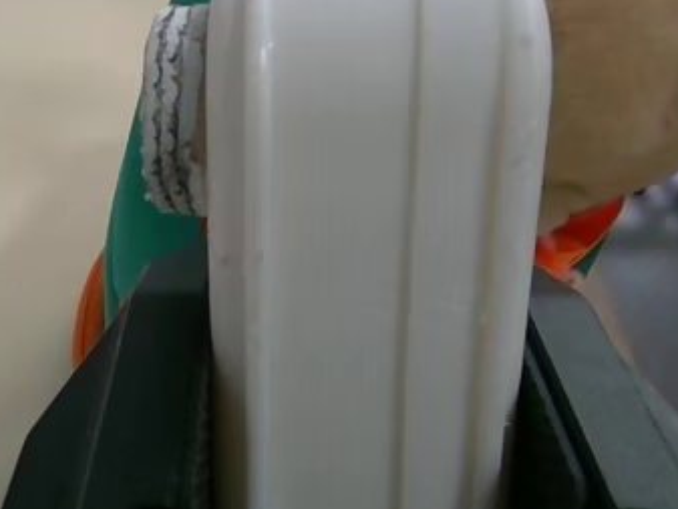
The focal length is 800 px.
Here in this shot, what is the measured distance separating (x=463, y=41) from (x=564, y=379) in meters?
0.03

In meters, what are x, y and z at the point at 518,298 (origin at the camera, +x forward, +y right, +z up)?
(0.065, 0.014, -0.004)

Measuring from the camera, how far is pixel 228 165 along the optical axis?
0.208 feet

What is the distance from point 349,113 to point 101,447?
3.2cm

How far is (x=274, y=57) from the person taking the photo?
0.203 feet

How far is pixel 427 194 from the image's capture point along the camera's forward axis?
6.3cm

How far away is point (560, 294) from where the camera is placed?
79 mm

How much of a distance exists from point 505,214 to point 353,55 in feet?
0.06

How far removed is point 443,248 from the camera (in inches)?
2.51

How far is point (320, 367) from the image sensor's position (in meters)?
0.06

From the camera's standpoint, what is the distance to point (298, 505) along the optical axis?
6.6 centimetres

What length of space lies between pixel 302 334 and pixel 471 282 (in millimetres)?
14

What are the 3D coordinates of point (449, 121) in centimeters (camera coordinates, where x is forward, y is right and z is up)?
(6.3, 0.9, 1.0)

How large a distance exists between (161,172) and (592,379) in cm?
4.1

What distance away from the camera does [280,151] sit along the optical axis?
0.204 ft

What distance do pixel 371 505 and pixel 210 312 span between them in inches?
0.85

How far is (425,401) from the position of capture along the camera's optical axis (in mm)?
65

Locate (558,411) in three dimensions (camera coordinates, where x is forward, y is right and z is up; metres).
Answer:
(0.065, 0.017, -0.012)
